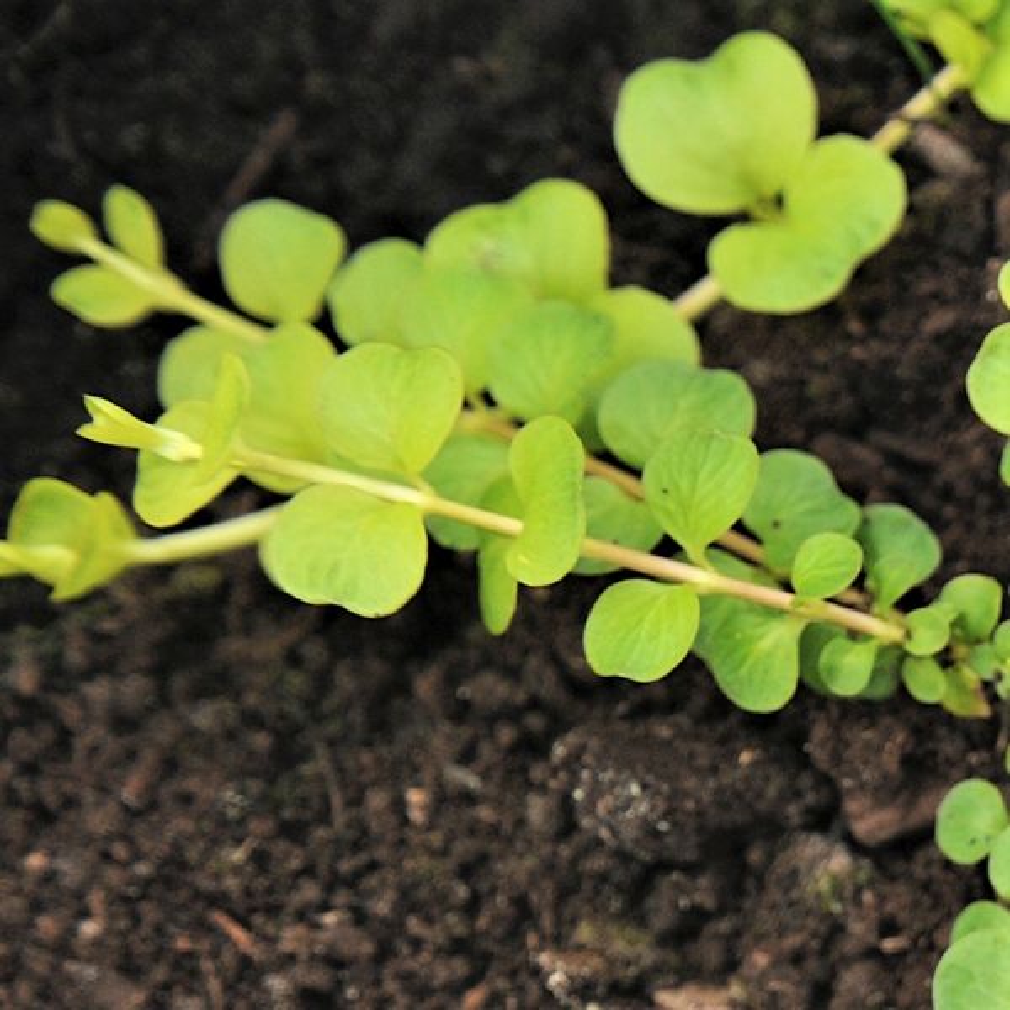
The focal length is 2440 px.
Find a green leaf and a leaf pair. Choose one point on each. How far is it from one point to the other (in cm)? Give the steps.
Green leaf: pixel (717, 125), depth ~ 24.3 cm
Leaf pair: pixel (760, 170), depth ~ 24.4 cm
Offset in the image plane ~ 0.6 cm
Depth offset = 24.4 - 24.3 = 0.1 cm
Total distance = sqrt(offset in the image plane**2 + depth offset**2) = sqrt(0.6**2 + 0.1**2) = 0.6 cm
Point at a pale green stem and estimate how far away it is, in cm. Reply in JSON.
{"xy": [588, 546], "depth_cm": 21.8}
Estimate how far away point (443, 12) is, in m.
0.26
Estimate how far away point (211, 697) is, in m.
0.25
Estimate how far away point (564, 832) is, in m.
0.24
